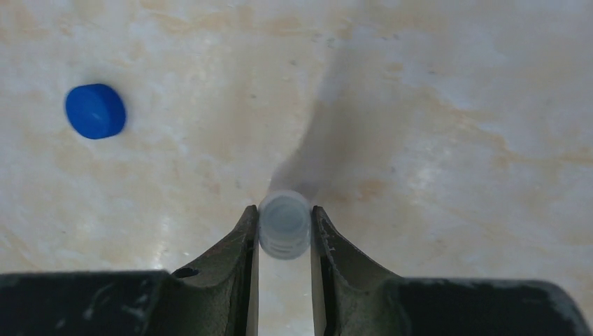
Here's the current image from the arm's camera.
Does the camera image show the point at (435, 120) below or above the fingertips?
above
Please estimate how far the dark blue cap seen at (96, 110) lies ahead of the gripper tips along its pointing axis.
4.8 centimetres
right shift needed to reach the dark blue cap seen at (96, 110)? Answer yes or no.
no
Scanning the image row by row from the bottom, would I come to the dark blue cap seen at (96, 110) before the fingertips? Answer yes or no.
no
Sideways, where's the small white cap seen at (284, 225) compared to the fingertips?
0.2 centimetres to the left
